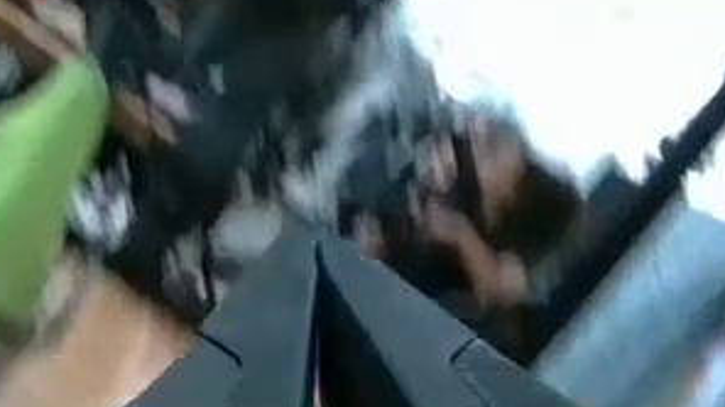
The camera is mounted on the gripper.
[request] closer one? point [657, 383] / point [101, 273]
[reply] point [101, 273]
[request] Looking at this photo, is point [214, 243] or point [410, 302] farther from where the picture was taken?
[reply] point [214, 243]
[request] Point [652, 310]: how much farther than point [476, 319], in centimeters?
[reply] approx. 290.0 centimetres
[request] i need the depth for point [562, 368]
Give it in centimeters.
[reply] approx. 386.3 centimetres
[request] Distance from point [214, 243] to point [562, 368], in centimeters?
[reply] approx. 333.6 centimetres
